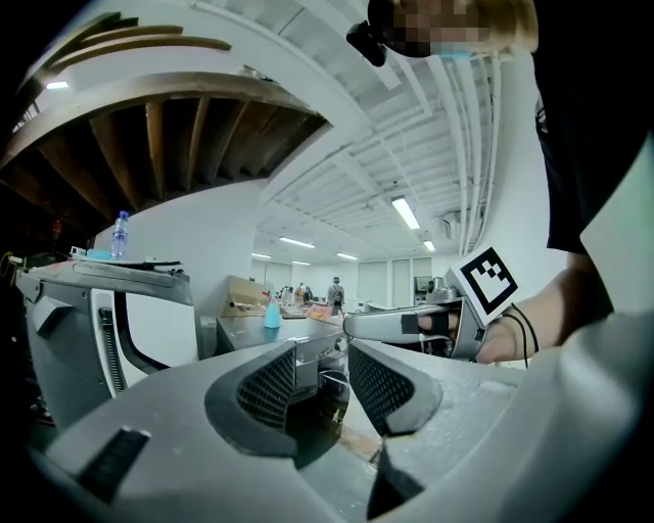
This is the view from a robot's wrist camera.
Where along the depth axis is pixel (202, 282), counting from the camera? Report lengths in m. -> 1.44
Is pixel (248, 317) or is pixel (223, 257) the farther one from the camera? -> pixel (223, 257)
Identify whichever of pixel (393, 158) and pixel (400, 203) lies farther from the camera. -> pixel (400, 203)
Need the farther of pixel (438, 233) and pixel (408, 138) from the camera. -> pixel (438, 233)
